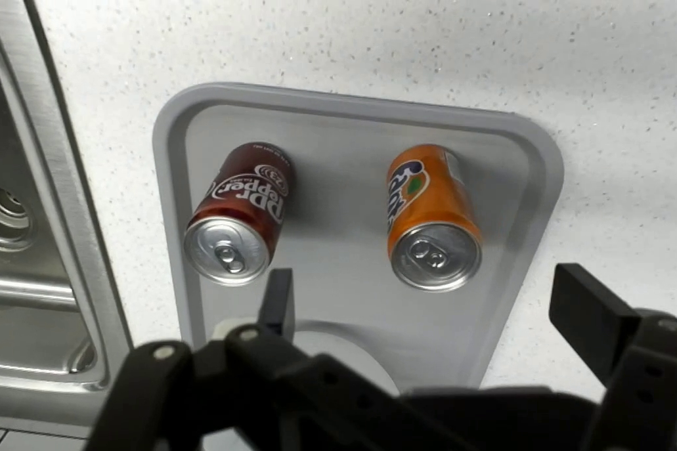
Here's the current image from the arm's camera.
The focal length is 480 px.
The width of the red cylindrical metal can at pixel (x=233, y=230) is 5.2 centimetres.
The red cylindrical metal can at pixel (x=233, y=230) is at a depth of 28.3 centimetres.
